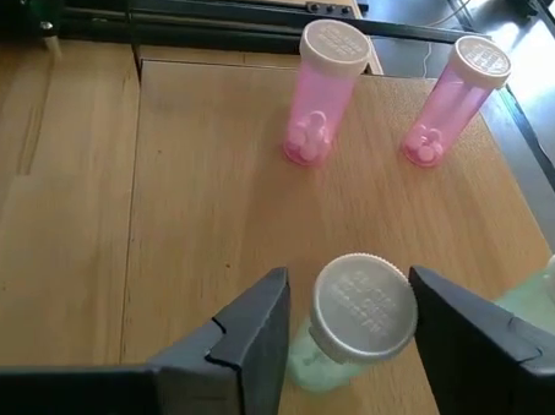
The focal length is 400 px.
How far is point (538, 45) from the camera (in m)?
2.326
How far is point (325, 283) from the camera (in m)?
0.095
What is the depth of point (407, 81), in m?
0.247
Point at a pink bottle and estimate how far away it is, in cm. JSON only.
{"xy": [477, 71], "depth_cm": 15.9}
